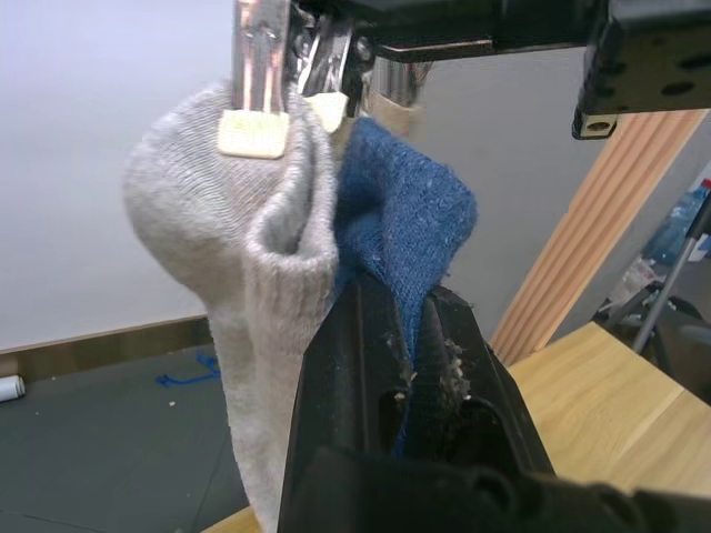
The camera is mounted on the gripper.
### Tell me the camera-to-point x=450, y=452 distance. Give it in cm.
~6.5 centimeters

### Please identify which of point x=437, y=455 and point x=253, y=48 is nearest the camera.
point x=437, y=455

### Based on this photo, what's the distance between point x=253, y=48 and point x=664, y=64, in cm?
~7.9 centimeters

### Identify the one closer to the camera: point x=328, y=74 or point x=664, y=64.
point x=664, y=64

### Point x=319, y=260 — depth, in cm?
~7.8 centimeters

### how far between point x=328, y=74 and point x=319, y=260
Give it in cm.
~5.3 centimeters

